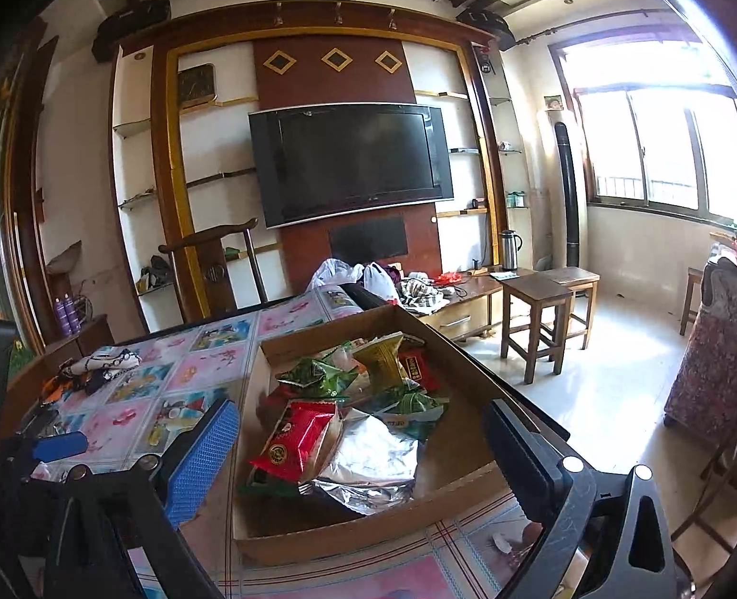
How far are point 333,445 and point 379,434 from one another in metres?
0.03

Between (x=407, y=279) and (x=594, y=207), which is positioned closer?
(x=407, y=279)

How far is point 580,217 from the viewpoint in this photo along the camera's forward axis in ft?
6.70

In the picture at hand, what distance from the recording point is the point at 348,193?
1.63 m

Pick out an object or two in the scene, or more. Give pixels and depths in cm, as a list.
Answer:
- crumpled silver foil bag (371, 456): 17.2 cm
- yellow-green packet (381, 361): 25.8 cm
- dark television (350, 162): 158.2 cm
- red snack packet (297, 437): 17.1 cm

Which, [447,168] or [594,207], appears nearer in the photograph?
[447,168]

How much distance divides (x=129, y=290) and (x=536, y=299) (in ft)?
7.43

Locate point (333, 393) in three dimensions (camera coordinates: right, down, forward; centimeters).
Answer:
(-3.0, 8.0, 24.1)

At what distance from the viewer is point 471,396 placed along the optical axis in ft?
0.80

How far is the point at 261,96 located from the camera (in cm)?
137.6

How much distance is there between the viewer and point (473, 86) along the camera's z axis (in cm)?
182.8

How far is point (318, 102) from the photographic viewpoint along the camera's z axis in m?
1.51

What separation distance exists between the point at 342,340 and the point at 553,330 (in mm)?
1450

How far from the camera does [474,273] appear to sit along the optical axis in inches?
84.15

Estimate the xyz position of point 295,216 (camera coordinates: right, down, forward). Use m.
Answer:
(-0.402, -0.459, 1.544)

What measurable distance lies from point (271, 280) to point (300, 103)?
3.714 feet

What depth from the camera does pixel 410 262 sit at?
2.00 meters

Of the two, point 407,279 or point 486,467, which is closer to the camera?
point 486,467
